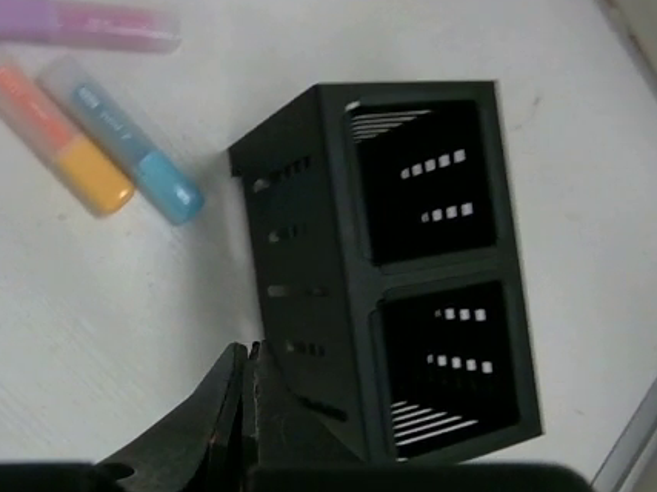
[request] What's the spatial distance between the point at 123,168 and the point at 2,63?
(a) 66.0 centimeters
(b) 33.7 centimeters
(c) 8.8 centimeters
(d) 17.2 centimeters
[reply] c
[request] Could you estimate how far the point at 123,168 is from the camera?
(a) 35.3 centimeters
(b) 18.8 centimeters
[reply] a
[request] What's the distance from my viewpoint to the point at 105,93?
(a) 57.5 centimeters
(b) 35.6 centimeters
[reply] b
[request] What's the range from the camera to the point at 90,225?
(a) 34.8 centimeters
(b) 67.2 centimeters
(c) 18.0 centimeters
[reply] a
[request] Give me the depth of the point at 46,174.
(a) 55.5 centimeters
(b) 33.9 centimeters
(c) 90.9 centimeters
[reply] b
